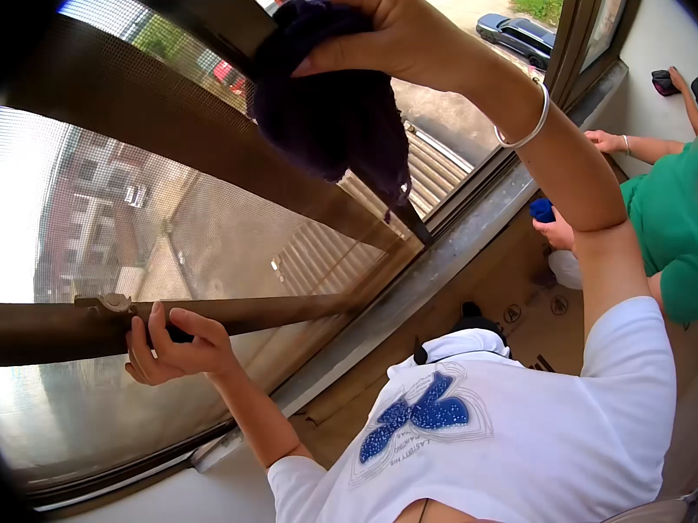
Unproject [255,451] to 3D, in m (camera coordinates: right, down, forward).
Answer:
(-0.144, 0.273, 0.304)

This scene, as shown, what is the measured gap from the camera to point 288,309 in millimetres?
399

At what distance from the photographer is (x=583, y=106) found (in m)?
0.54

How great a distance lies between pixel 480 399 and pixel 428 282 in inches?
20.90

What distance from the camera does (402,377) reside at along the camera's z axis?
1.437ft

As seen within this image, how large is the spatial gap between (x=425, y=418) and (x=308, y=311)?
0.862ft

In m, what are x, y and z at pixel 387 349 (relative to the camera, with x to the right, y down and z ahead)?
(0.211, 0.493, 1.439)

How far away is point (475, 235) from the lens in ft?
2.33

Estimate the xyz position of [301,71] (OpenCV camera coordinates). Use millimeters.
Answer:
(-26, -96, 110)

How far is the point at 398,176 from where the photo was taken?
14.7 centimetres

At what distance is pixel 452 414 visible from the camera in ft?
0.75

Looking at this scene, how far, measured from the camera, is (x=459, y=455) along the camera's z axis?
0.562ft

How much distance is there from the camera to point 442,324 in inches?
53.06

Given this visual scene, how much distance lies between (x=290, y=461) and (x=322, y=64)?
1.426 feet

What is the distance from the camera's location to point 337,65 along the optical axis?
110 millimetres
